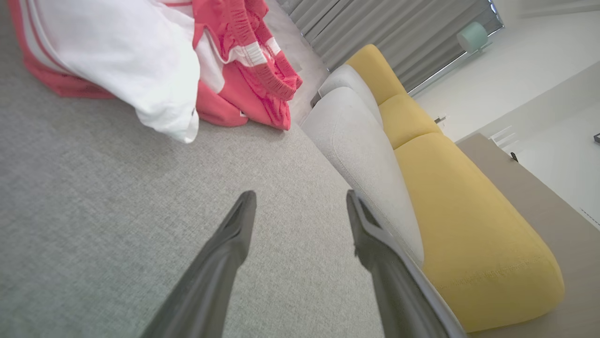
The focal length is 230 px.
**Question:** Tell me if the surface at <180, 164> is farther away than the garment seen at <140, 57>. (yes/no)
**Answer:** Yes

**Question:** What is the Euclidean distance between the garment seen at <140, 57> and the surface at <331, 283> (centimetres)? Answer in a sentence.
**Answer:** Measured point to point, the garment seen at <140, 57> and the surface at <331, 283> are 24.6 centimetres apart.

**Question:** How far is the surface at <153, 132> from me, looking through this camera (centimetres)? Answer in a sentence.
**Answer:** The camera is separated from the surface at <153, 132> by 17.2 centimetres.

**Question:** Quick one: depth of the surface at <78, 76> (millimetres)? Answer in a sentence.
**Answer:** The z-distance from the camera to the surface at <78, 76> is 125 millimetres.

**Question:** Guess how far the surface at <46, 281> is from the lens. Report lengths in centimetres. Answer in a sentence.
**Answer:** Looking through the camera, the surface at <46, 281> is about 9.7 centimetres away.

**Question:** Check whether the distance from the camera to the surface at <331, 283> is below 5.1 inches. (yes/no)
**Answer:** No

